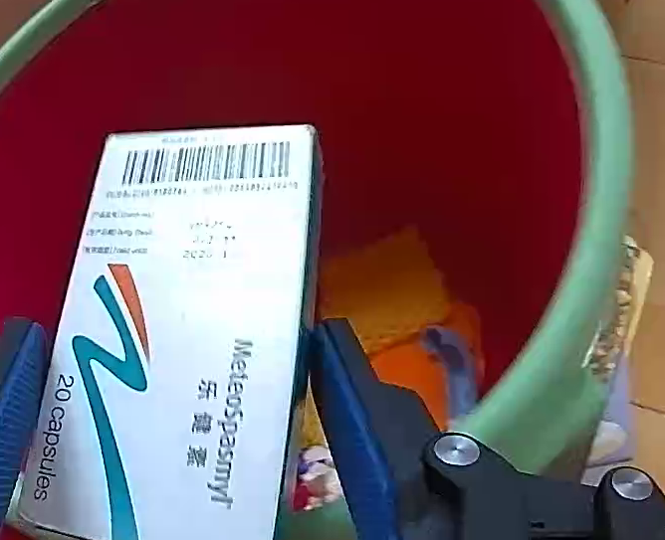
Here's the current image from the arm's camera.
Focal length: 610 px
the spot at (35, 159) distance from lens = 24.0 cm
the spot at (419, 465) depth = 8.2 cm
nearer the camera, the spot at (355, 244) or the spot at (44, 414) = the spot at (44, 414)
foreground pick, the spot at (23, 75) vs the spot at (345, 406) = the spot at (345, 406)
the spot at (47, 232) depth (from camera) = 24.8 cm
3D dist the spot at (345, 406) to the spot at (355, 244) = 30.3 cm
